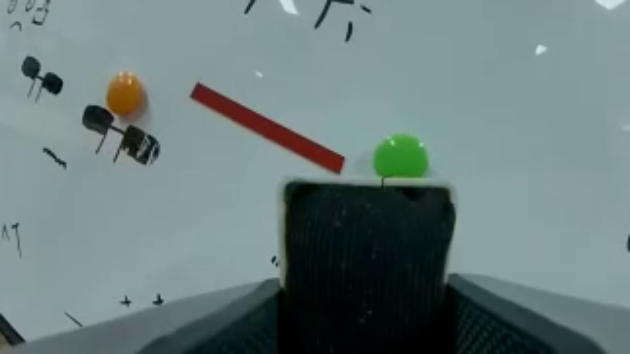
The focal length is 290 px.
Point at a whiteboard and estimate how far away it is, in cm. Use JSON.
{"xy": [554, 69], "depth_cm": 16.6}
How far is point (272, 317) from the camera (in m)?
0.075
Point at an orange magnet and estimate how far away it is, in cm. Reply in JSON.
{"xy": [124, 90], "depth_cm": 16.7}
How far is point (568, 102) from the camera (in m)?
0.164
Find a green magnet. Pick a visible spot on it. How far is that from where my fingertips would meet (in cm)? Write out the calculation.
Where the fingertips would meet: at (378, 272), depth: about 11.0 cm
Green magnet: at (404, 157), depth: about 15.6 cm
Ahead = object depth - fingertip depth = 15.6 - 11.0 = 4.6 cm
Right of the fingertips: about 1.7 cm
Down from the fingertips: about -4.2 cm
Total distance = sqrt(ahead^2 + right^2 + down^2) = sqrt(4.6^2 + 1.7^2 + (-4.2)^2) = 6.5 cm
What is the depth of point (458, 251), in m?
0.160
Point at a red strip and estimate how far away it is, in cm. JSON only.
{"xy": [267, 124], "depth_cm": 17.0}
